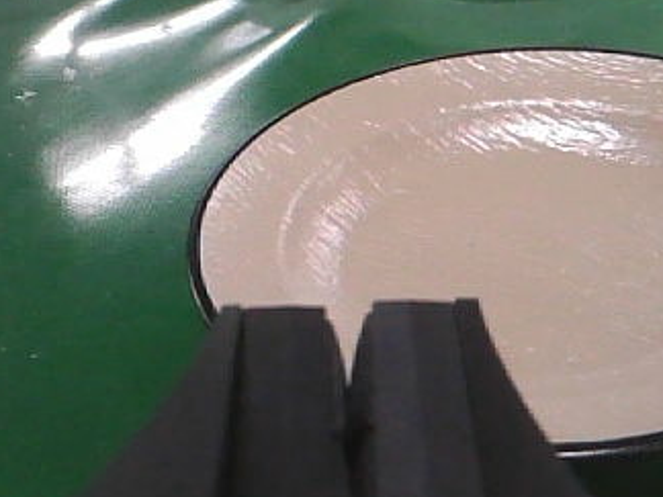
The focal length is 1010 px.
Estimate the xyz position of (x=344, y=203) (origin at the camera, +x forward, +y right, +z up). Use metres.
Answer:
(0.362, 0.005, 0.016)

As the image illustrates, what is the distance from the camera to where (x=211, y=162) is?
465 mm

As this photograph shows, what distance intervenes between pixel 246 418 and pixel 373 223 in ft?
0.85

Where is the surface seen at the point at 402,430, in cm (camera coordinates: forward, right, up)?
(9.5, 0.7, -1.7)

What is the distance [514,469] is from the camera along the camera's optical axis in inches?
3.62

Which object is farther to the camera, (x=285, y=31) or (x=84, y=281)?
(x=285, y=31)

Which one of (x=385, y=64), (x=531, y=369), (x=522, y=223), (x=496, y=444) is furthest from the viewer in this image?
(x=385, y=64)

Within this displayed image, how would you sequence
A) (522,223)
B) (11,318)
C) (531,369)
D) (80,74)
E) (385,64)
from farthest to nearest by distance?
(80,74), (385,64), (11,318), (522,223), (531,369)

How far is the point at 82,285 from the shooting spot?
0.40 metres

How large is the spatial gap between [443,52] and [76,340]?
9.75 inches

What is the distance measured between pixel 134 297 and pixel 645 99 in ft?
0.69

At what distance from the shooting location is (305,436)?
9.7 centimetres

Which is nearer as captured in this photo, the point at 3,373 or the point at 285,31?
the point at 3,373

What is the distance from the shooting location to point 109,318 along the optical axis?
0.38 metres

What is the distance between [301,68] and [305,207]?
192mm

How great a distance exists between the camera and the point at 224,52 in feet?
1.86

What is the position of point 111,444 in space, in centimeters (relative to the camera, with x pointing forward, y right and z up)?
(33.0, -6.9, -6.1)

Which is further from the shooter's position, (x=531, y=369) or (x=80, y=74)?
(x=80, y=74)

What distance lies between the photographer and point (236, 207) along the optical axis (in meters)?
0.35

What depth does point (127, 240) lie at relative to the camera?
0.42m

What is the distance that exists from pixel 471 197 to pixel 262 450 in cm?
27.8

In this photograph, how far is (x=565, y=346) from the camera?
0.997ft

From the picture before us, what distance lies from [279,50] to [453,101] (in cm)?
18.7
